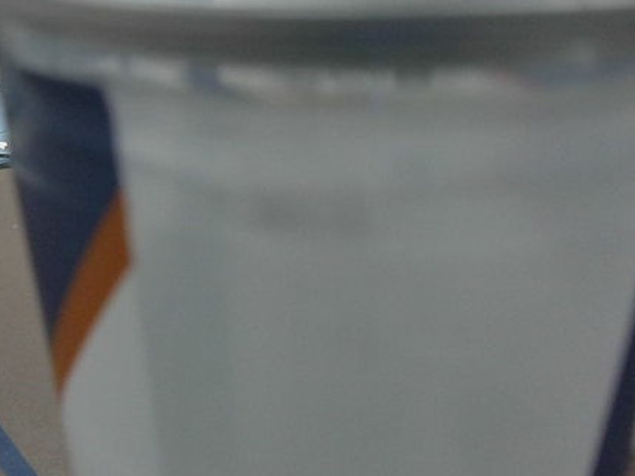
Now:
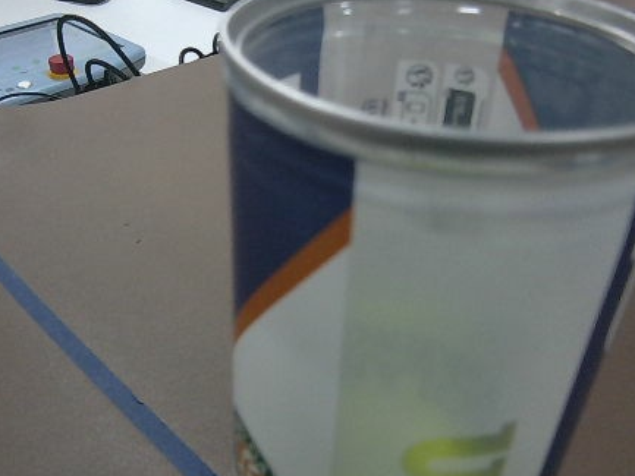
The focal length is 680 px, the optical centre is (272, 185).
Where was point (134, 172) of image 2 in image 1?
hidden
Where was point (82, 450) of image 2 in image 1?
out of view
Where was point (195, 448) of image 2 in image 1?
out of view
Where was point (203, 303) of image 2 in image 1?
hidden
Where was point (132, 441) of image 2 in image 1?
out of view
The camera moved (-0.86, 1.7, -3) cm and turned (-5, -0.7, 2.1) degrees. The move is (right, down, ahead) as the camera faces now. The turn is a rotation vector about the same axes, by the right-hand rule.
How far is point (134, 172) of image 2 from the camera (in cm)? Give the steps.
Match in image 1: hidden, so can't triangulate
Estimated depth ≈ 48.5 cm
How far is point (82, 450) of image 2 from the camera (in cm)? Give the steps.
Match in image 1: out of view, so can't triangulate
Estimated depth ≈ 29.0 cm
